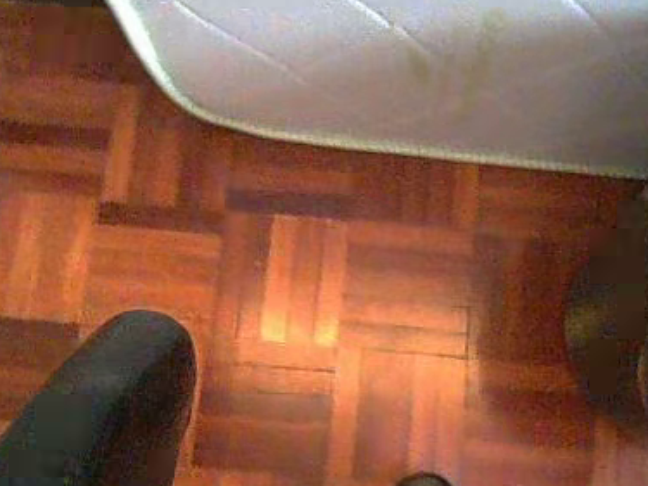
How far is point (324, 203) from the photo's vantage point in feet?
2.240

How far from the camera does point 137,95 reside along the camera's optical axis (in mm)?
724

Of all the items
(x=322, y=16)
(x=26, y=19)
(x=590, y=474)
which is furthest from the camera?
(x=26, y=19)

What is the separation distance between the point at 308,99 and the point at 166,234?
0.629 feet

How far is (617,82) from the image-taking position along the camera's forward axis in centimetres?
51.6

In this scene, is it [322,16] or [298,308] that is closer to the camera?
[322,16]

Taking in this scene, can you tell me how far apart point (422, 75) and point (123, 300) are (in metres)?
0.345

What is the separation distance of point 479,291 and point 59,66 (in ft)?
1.548

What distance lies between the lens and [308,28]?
20.02 inches

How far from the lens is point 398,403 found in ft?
2.072

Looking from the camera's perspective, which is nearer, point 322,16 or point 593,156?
point 322,16

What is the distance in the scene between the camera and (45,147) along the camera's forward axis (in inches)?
28.42

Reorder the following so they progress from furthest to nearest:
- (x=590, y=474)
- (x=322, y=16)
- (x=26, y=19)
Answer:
(x=26, y=19)
(x=590, y=474)
(x=322, y=16)

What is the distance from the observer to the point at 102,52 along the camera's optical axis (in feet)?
2.425

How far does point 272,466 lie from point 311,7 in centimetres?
38.6

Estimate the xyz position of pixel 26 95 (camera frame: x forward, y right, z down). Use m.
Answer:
(0.738, -0.294, -0.144)

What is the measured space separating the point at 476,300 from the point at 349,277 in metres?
0.120

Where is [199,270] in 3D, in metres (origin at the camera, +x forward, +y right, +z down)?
(0.678, -0.117, 0.027)

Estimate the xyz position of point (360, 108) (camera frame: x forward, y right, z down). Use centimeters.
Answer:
(61.9, 3.2, -11.5)

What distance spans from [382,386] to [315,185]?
0.661 ft

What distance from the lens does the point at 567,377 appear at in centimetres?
62.3

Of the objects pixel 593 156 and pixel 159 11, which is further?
pixel 593 156

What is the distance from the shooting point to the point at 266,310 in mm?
664
